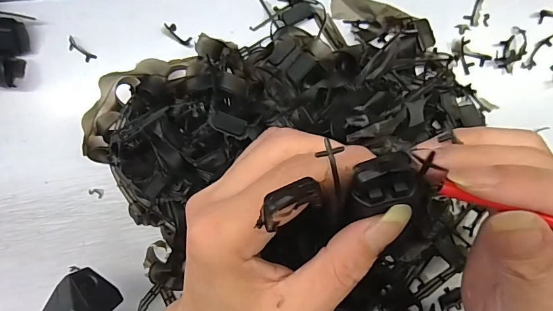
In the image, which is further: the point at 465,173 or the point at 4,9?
the point at 4,9

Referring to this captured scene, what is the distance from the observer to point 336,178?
0.418ft

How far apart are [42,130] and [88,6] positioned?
0.097 meters

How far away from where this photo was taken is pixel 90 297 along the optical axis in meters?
0.203

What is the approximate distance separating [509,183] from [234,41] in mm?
199

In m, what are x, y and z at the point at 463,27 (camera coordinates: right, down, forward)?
(0.123, -0.084, 0.269)

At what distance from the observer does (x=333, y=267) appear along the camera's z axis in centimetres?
13.6

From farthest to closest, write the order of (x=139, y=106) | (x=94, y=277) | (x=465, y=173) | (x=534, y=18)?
(x=534, y=18)
(x=139, y=106)
(x=94, y=277)
(x=465, y=173)

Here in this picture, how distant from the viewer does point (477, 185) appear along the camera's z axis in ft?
0.402

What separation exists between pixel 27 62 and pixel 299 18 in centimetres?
20.0

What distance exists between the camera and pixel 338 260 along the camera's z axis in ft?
0.449

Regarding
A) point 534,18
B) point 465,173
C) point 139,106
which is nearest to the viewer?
point 465,173

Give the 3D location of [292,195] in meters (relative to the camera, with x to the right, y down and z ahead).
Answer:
(0.005, 0.013, 0.122)

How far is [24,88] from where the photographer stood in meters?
0.273

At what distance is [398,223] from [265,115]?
0.384 feet

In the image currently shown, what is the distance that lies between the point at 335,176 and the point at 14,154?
26.4 cm

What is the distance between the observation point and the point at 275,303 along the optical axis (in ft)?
0.460

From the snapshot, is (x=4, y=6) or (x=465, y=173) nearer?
(x=465, y=173)

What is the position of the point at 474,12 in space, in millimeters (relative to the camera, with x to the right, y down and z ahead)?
(129, -93, 268)

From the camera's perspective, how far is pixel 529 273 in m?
0.127

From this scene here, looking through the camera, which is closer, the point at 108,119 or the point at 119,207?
the point at 108,119

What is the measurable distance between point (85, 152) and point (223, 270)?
17.8 centimetres

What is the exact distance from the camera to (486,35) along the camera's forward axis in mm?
268
